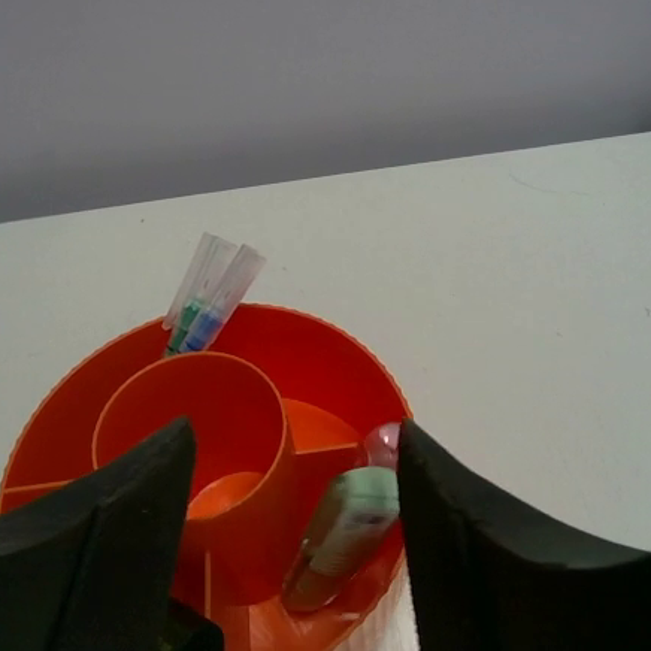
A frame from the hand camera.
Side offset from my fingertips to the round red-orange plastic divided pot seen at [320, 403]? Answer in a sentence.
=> The sideways correction needed to align the end effector with the round red-orange plastic divided pot seen at [320, 403] is 0.007 meters right.
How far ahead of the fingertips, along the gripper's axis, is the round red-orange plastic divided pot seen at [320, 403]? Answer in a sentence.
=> The along-axis distance from the fingertips to the round red-orange plastic divided pot seen at [320, 403] works out to 0.071 meters.
